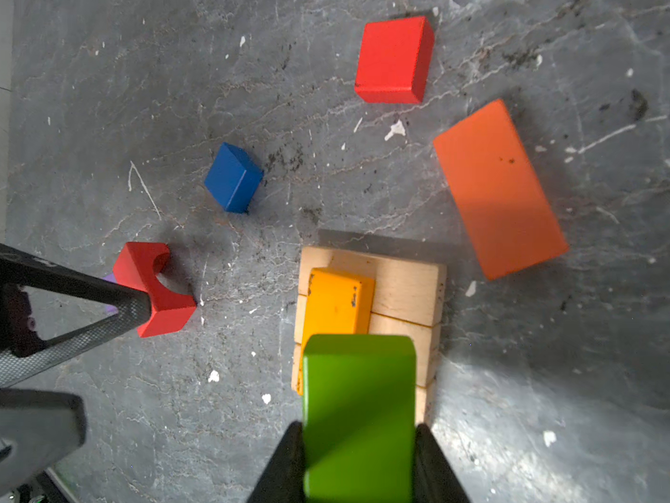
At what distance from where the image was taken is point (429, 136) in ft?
0.49

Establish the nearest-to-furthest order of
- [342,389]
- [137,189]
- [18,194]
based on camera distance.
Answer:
[342,389] → [137,189] → [18,194]

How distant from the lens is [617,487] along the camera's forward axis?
0.352 ft

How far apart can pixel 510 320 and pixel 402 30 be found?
0.414 feet

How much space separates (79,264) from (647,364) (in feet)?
1.50

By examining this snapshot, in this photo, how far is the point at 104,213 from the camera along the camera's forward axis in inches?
12.98

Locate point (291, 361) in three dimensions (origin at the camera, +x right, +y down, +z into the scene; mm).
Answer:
(-25, 62, 195)

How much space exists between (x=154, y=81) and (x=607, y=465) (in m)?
0.36

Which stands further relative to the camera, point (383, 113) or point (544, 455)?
point (383, 113)

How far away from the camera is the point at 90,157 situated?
348mm

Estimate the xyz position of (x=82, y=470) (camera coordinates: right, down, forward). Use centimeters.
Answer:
(-26.5, 21.7, 35.9)

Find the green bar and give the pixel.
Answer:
(358, 403)

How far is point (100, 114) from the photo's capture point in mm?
334

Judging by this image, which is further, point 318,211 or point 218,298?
point 218,298

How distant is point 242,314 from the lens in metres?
0.22

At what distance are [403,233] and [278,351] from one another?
0.10 m

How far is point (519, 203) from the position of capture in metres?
0.11

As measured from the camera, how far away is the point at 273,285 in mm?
203
